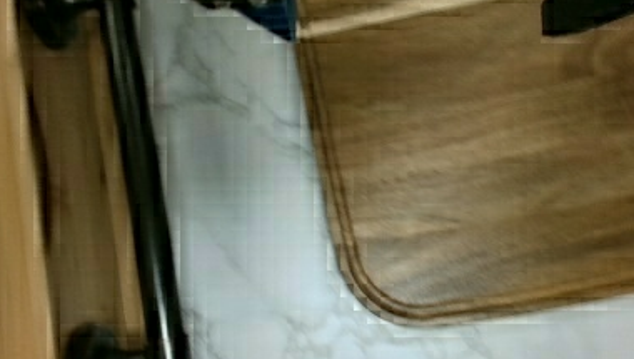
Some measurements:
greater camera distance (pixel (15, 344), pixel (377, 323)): pixel (377, 323)
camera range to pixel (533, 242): 14.1 in
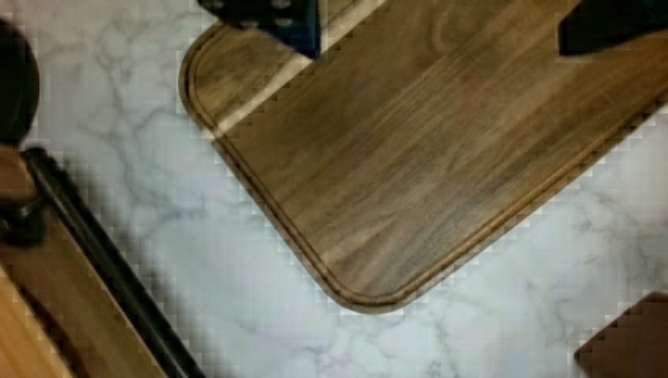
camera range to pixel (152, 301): 14.2 in
